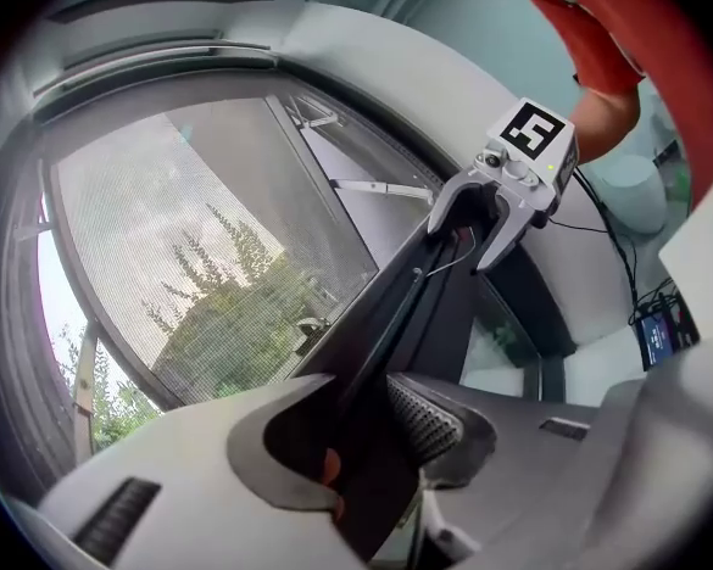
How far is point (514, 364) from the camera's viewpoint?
60.6cm

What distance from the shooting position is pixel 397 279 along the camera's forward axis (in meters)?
0.14

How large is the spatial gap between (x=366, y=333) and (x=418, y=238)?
0.372ft

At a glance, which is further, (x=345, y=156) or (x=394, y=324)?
(x=345, y=156)

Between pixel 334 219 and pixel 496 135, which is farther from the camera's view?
pixel 334 219

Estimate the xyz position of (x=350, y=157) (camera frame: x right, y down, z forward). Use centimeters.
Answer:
(-2.2, -38.5, 49.1)

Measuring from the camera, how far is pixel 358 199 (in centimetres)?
54.7

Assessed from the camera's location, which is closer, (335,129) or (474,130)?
(474,130)

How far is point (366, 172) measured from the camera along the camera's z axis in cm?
49.6

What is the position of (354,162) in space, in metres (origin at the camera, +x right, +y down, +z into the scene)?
(-0.011, -0.370, 0.496)

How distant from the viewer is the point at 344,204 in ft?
1.92

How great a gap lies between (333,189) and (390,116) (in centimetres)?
27.7

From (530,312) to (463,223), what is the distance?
1.635ft

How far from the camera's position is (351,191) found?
54.1cm

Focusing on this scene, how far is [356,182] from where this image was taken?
51.0 cm

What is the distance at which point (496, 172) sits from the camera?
154 millimetres

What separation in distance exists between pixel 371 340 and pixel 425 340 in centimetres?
4.6
